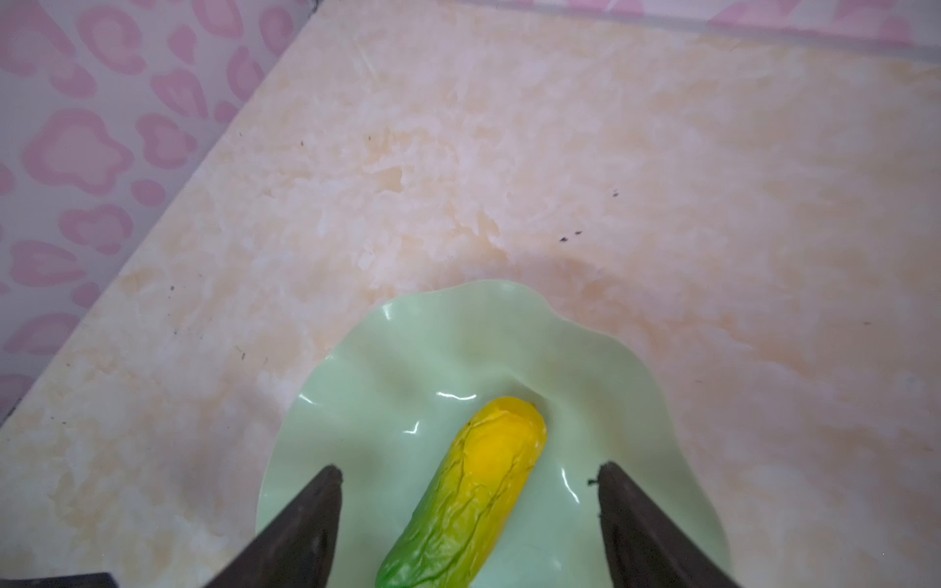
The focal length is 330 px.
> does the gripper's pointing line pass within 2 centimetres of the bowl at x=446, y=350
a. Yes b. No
b
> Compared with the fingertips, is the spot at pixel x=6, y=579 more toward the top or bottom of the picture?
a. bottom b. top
a
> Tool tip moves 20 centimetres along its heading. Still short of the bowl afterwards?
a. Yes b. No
b
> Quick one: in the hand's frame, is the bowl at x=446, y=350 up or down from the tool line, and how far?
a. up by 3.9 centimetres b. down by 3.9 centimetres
b
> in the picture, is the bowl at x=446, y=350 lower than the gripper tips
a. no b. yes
a
